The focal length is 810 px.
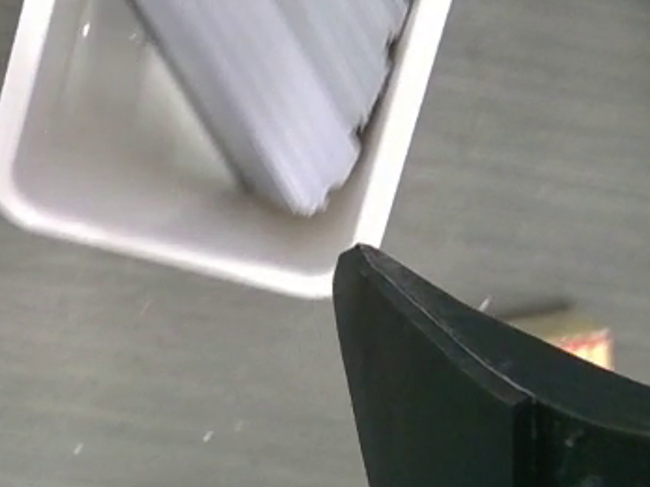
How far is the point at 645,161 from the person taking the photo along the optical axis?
11.21 inches

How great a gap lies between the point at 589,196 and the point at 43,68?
183 millimetres

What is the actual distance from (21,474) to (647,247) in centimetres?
22.5

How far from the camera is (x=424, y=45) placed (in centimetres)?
19.6

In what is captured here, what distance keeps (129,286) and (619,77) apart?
0.557 feet

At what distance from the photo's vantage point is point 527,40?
26.5cm

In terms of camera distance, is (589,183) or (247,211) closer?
(247,211)

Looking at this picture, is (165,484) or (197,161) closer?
(197,161)

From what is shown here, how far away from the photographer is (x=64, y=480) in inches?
10.94

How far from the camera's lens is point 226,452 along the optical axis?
287mm

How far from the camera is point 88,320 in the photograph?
0.26 m

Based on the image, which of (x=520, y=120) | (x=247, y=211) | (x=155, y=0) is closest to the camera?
(x=155, y=0)

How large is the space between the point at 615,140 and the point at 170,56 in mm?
157

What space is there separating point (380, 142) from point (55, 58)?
86mm

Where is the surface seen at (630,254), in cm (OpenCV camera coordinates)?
(9.8, 0.2, 29.4)

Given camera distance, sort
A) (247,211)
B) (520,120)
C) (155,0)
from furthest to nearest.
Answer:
(520,120) > (247,211) > (155,0)

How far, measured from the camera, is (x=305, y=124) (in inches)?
7.76

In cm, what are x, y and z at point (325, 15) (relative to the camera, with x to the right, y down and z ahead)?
(0.0, -5.4, 19.2)

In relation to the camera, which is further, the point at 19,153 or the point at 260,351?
the point at 260,351

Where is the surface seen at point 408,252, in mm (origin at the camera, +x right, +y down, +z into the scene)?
(25, 2, 278)

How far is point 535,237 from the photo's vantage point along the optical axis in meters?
0.28

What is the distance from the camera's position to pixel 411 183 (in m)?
0.27

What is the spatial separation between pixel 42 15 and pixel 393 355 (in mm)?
114
